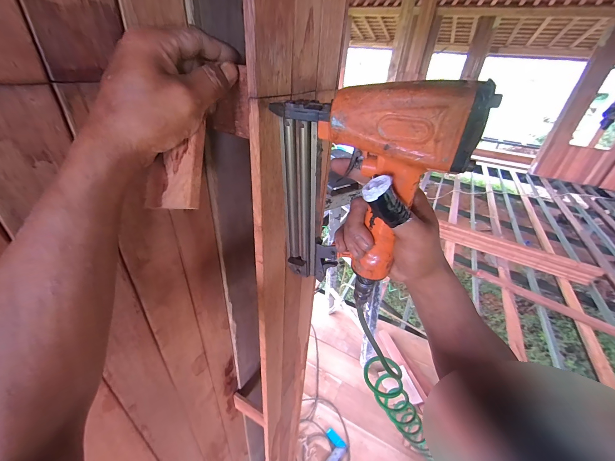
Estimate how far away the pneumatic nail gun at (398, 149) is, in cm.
25.1
